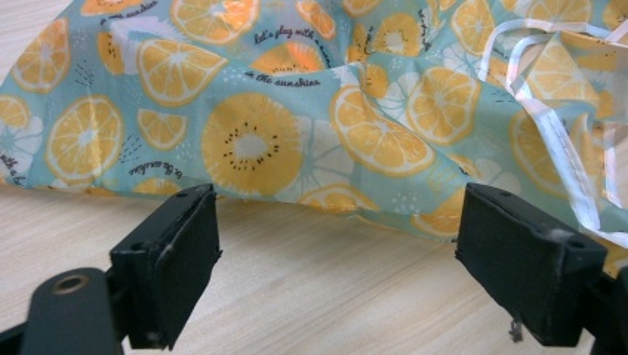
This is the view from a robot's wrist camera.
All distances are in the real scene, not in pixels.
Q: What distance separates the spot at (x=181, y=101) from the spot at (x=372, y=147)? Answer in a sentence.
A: The segment joining the spot at (x=181, y=101) and the spot at (x=372, y=147) has a length of 104 millimetres.
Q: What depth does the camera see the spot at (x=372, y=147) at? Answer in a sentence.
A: The camera sees the spot at (x=372, y=147) at a depth of 157 millimetres.
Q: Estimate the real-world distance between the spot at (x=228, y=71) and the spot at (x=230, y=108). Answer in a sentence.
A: Between the spot at (x=228, y=71) and the spot at (x=230, y=108), the distance is 19 millimetres.
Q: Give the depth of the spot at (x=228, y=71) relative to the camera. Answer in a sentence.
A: The depth at the spot at (x=228, y=71) is 165 millimetres.
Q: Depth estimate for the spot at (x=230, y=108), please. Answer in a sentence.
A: The spot at (x=230, y=108) has a depth from the camera of 166 millimetres.
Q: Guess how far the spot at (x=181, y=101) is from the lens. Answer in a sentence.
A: In this image, the depth of the spot at (x=181, y=101) is roughly 171 millimetres.
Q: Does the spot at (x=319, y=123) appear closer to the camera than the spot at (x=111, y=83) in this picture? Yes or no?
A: Yes
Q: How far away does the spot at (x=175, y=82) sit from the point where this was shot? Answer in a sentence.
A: The depth at the spot at (x=175, y=82) is 170 millimetres.
